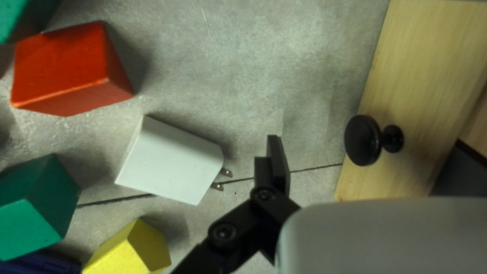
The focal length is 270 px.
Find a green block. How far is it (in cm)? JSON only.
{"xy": [39, 189], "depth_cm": 13.7}
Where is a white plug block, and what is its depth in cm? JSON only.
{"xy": [173, 162], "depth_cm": 15.5}
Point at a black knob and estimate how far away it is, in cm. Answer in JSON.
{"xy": [366, 141], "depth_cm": 16.7}
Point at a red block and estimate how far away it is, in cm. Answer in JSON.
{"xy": [70, 76], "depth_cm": 11.4}
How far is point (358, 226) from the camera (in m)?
0.073
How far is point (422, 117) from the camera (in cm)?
14.1
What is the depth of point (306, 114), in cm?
19.2
